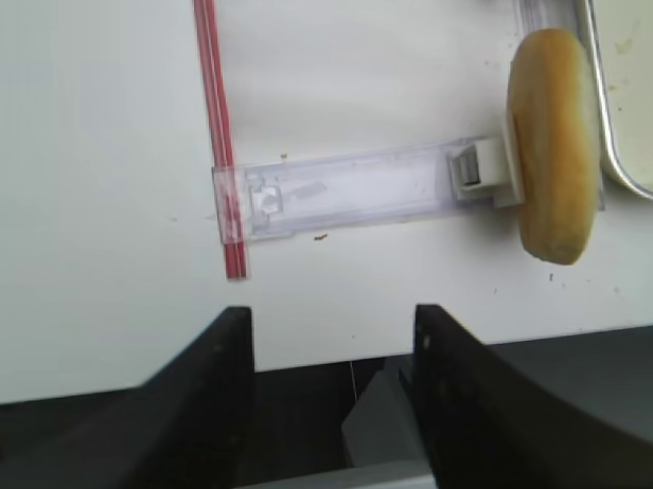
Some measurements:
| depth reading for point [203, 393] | 8.1 centimeters |
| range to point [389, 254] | 26.7 centimeters |
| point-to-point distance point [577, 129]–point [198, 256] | 18.2 centimeters |
